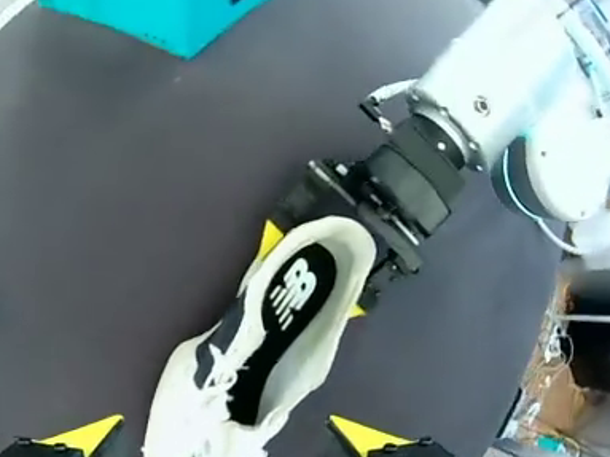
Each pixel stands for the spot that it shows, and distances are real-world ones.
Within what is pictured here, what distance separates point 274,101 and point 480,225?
12.48 inches

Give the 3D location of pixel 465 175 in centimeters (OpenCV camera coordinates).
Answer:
(23.5, -8.4, 44.7)

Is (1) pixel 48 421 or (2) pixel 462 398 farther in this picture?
(2) pixel 462 398

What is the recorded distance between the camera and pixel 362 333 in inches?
13.64

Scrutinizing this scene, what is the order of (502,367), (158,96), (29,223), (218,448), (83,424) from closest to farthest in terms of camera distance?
1. (218,448)
2. (83,424)
3. (29,223)
4. (158,96)
5. (502,367)

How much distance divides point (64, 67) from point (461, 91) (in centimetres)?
43.0

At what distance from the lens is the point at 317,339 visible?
26.0 cm

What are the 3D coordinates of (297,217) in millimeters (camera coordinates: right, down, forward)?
(-7, -10, 292)

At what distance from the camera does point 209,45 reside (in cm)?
37.2

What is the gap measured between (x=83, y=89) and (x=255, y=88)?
20.4 centimetres

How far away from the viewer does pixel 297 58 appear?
40.4 cm

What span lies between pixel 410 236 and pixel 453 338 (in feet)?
0.638

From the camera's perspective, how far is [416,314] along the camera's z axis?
373 mm

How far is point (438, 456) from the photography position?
0.221 ft

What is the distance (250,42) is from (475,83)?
0.283 metres

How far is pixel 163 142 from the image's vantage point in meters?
0.327

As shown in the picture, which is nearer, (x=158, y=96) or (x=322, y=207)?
(x=322, y=207)

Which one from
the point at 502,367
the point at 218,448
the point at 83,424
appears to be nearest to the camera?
the point at 218,448

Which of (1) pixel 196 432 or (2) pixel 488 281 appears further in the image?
(2) pixel 488 281

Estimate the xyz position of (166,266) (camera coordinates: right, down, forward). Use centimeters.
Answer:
(-13.1, 3.5, 30.0)

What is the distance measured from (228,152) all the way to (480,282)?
35.9 cm

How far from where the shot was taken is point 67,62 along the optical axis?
12.37 inches

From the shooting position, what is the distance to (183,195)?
32.1 centimetres
